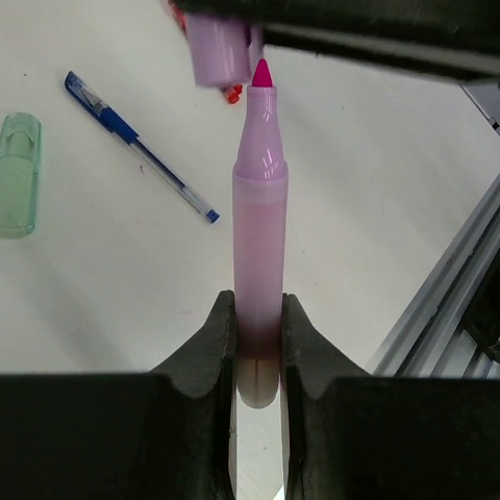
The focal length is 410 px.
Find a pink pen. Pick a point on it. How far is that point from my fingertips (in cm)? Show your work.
Where the fingertips would meet: pixel (265, 306), depth ≈ 14.9 cm
Pink pen: pixel (260, 169), depth ≈ 9.7 cm
Ahead = object depth - fingertip depth = 9.7 - 14.9 = -5.2 cm
Right of the fingertips ≈ 0.0 cm
Down from the fingertips ≈ -3.9 cm
Total distance = √(ahead² + right² + down²) = √((-5.2)² + 0.0² + (-3.9)²) = 6.5 cm
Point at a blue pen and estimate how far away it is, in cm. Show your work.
Position in the image: (96, 106)
Opposite edges: (67, 78), (215, 220)
Size in pixels = √((215 - 67)² + (220 - 78)²) = 205 px
Real size ≈ 14.5 cm
Depth = focal length × real size / size in pixels = 410 × 14.5 / 205 = 29.0 cm
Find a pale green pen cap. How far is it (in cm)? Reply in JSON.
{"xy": [10, 202], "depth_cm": 23.7}
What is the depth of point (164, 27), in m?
0.35
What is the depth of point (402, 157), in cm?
45.0
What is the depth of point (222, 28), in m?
0.10
